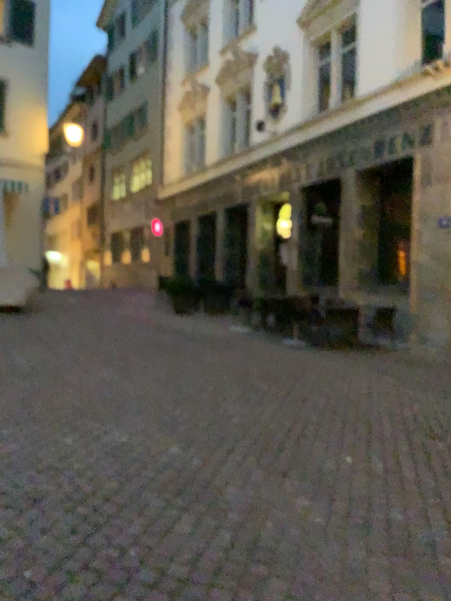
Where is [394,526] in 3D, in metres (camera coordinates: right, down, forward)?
(0.92, 1.25, 2.74)

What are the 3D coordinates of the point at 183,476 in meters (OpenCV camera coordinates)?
(-0.25, 1.13, 3.13)

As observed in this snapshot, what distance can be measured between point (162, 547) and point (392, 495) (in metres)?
1.52

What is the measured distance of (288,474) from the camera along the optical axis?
10.9 feet

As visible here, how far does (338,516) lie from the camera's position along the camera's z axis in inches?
110

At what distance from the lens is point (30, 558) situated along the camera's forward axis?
7.15ft

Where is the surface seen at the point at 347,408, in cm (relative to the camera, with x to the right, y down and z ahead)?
(120, 111, 494)

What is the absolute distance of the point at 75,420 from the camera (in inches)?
153

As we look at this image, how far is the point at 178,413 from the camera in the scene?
14.2ft

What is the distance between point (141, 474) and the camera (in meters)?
3.10

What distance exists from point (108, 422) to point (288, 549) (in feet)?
6.35

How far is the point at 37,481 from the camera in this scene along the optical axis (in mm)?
2875

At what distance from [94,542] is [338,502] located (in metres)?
1.40

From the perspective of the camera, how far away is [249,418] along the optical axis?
4.40 m

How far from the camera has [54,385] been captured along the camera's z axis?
4750 millimetres
